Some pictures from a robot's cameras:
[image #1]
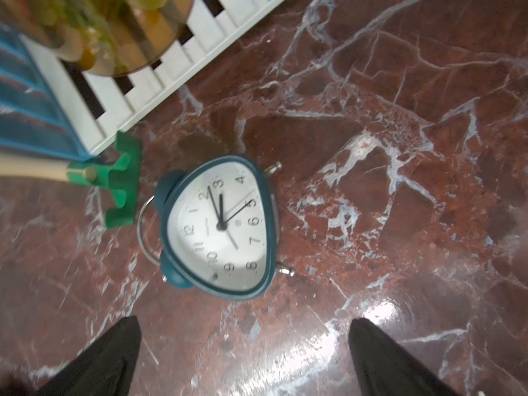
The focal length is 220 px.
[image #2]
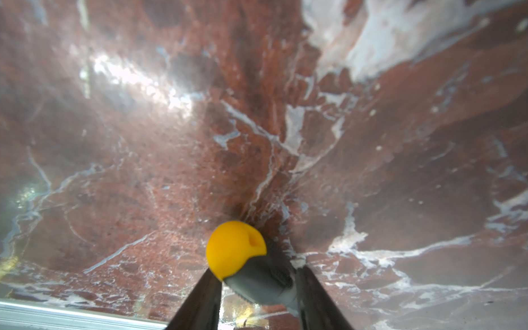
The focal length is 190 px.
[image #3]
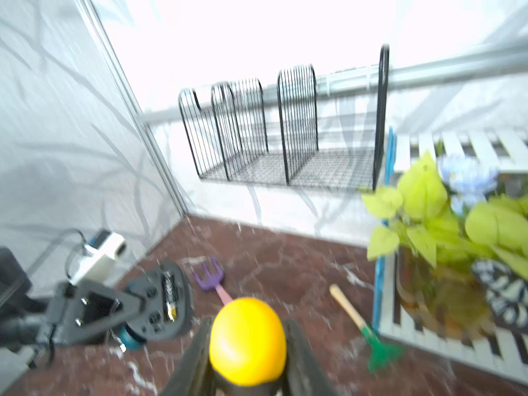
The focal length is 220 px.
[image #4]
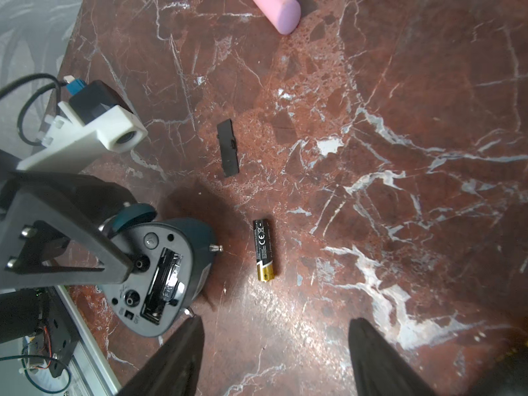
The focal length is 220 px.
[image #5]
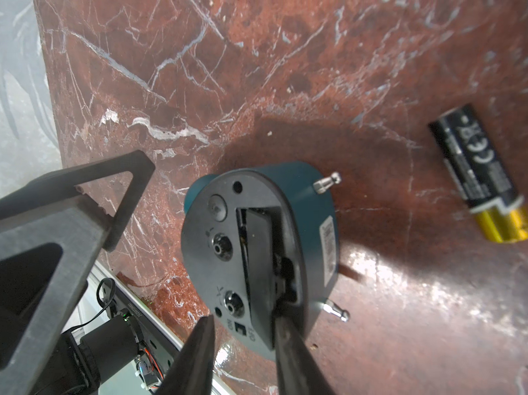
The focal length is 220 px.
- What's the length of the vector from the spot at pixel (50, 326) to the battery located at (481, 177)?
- Best guess: 16.6 cm.
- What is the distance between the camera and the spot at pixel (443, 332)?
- About 11.5 cm from the camera.
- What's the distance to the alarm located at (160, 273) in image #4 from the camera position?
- 17.7 cm.
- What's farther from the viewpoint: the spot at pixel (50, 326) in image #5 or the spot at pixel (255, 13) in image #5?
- The spot at pixel (255, 13) in image #5, I'd say.
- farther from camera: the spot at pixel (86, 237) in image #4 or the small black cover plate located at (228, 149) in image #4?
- It's the small black cover plate located at (228, 149) in image #4.
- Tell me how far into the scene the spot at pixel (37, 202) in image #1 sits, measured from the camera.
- Roughly 20.0 cm from the viewpoint.
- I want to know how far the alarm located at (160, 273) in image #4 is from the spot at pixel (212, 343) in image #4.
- approx 9.2 cm
